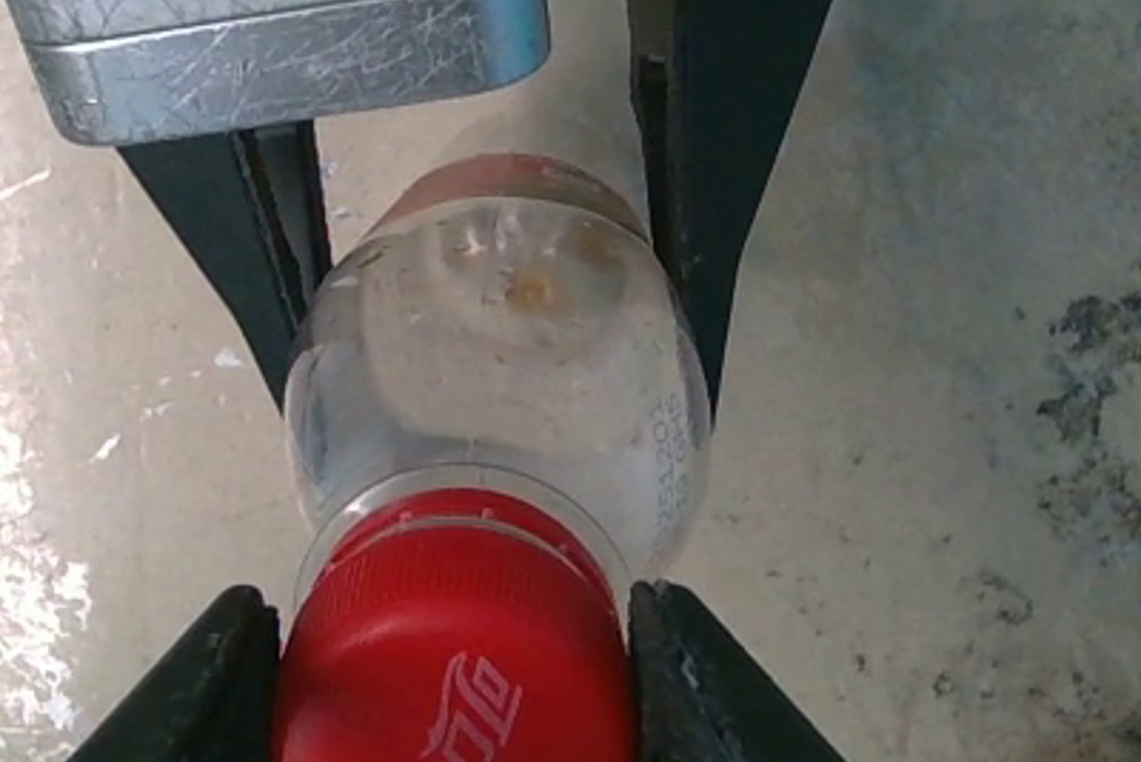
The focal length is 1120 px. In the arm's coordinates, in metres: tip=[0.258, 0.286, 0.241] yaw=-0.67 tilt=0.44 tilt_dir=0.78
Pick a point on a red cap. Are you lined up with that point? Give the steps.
Red cap: pixel (454, 746)
Going straight down, the gripper lands at: (442, 619)
Offset right in the picture ≈ 0.000 m
Offset up in the picture ≈ -0.006 m
Picture right, in the arm's axes = (cos(yaw), sin(yaw)) = (cos(-0.67), sin(-0.67)) = (0.784, -0.621)
Picture up, in the arm's axes = (-sin(yaw), cos(yaw)) = (0.621, 0.784)
Move = offset right × picture right + offset up × picture up = 0.000 × (0.784, -0.621) + (-0.006) × (0.621, 0.784) = (-0.004, -0.005) m
New position = tip + move = (0.258, 0.286) + (-0.004, -0.005) = (0.254, 0.281) m
Length of the move = √((-0.004)² + (-0.005)²) = 0.006 m
Lined up (within 0.02 m)? 0.006 < 0.02, so yes
